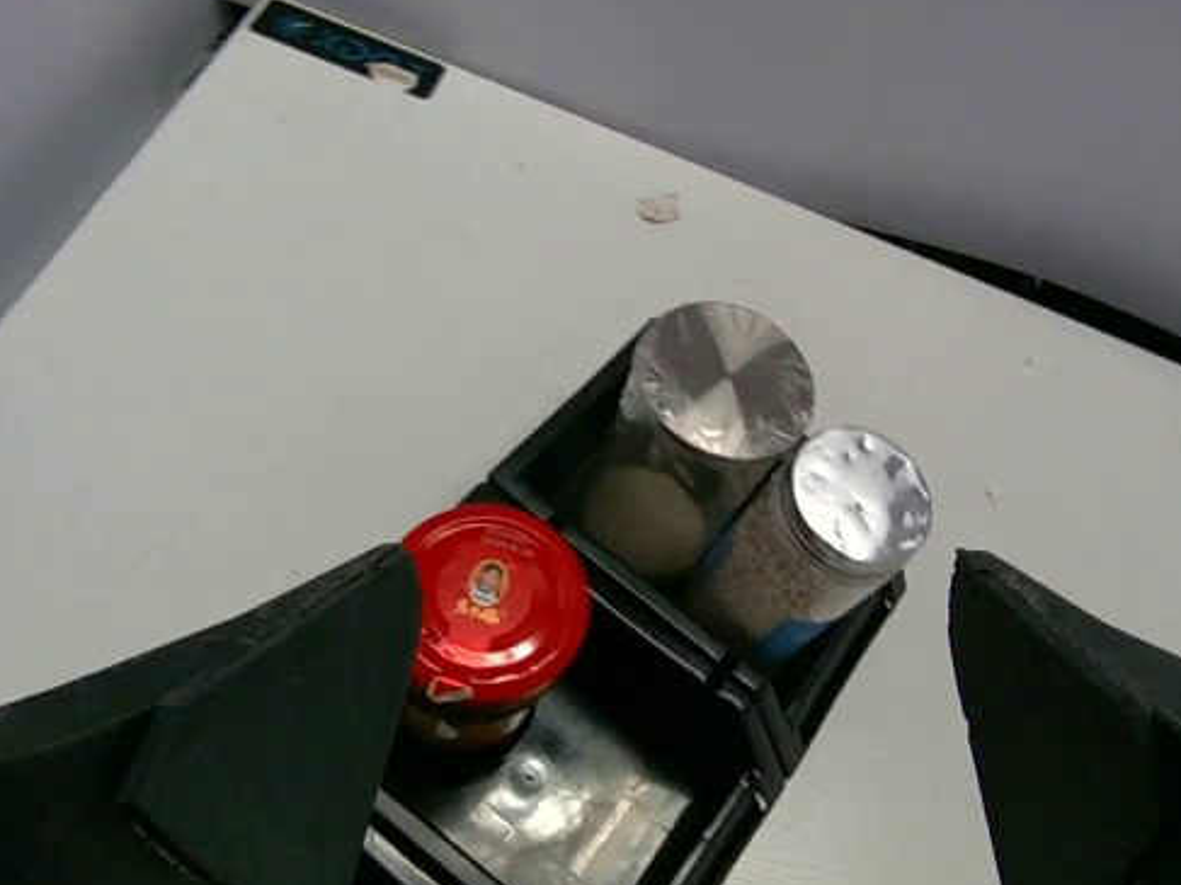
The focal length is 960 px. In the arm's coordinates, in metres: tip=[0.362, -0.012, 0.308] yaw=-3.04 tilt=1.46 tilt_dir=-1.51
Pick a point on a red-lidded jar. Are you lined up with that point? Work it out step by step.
Red-lidded jar: at (503, 585)
Spot straight below the gripper: (457, 869)
Gap right in the picture ~ -0.011 m (as if seen from straight overhead; perspective puts the point's pixel right of the landing spot)
Gap up in the picture ~ 0.063 m
Picture right, in the arm's axes = (cos(yaw), sin(yaw)) = (cos(-3.04), sin(-3.04)) = (-0.995, -0.101)
Picture up, in the arm's axes = (-sin(yaw), cos(yaw)) = (0.101, -0.995)
Move = gap right * picture right + gap up * picture up = -0.011 * (-0.995, -0.101) + 0.063 * (0.101, -0.995) = (0.017, -0.062) m
Goal = tip + move = (0.362, -0.012) + (0.017, -0.062) = (0.379, -0.074) m
Length of the move = sqrt(0.017**2 + (-0.062)**2) = 0.064 m
Lined up (within 0.02 m)? 0.064 >= 0.02, so no
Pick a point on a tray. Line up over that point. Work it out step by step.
Tray: at (546, 471)
Spot straight below the gripper: (457, 869)
Gap right in the picture ~ 0.008 m
Gap up in the picture ~ 0.150 m
Picture right, in the arm's axes = (cos(yaw), sin(yaw)) = (cos(-3.04), sin(-3.04)) = (-0.995, -0.101)
Picture up, in the arm's axes = (-sin(yaw), cos(yaw)) = (0.101, -0.995)
Move = gap right * picture right + gap up * picture up = 0.008 * (-0.995, -0.101) + 0.150 * (0.101, -0.995) = (0.007, -0.150) m
Goal = tip + move = (0.362, -0.012) + (0.007, -0.150) = (0.369, -0.162) m
Length of the move = sqrt(0.007**2 + (-0.150)**2) = 0.150 m
Already lined up (within 0.02 m)? 0.150 >= 0.02, so no
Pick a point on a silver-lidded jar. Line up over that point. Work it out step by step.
Silver-lidded jar: at (719, 391)
Spot straight below the gripper: (457, 869)
Gap right in the picture ~ 0.054 m
Gap up in the picture ~ 0.140 m
Picture right, in the arm's axes = (cos(yaw), sin(yaw)) = (cos(-3.04), sin(-3.04)) = (-0.995, -0.101)
Picture up, in the arm's axes = (-sin(yaw), cos(yaw)) = (0.101, -0.995)
Move = gap right * picture right + gap up * picture up = 0.054 * (-0.995, -0.101) + 0.140 * (0.101, -0.995) = (-0.040, -0.145) m
Goal = tip + move = (0.362, -0.012) + (-0.040, -0.145) = (0.322, -0.157) m
Length of the move = sqrt((-0.040)**2 + (-0.145)**2) = 0.150 m
Already lined up (within 0.02 m)? 0.150 >= 0.02, so no
